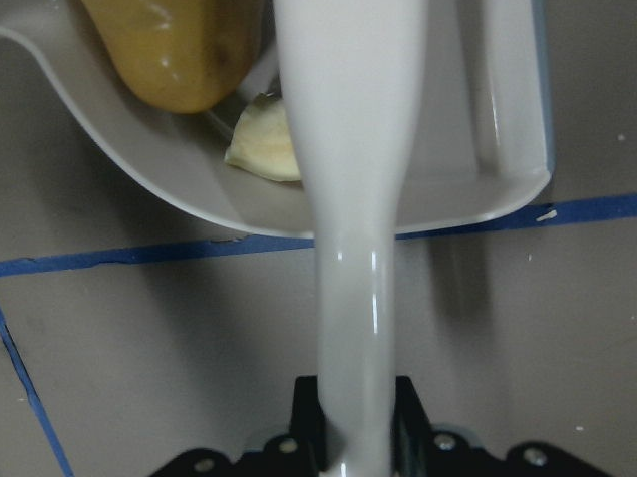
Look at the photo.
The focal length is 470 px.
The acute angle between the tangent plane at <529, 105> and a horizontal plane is 4 deg.
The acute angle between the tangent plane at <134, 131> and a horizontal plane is 81 deg.
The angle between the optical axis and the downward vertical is 26 deg.
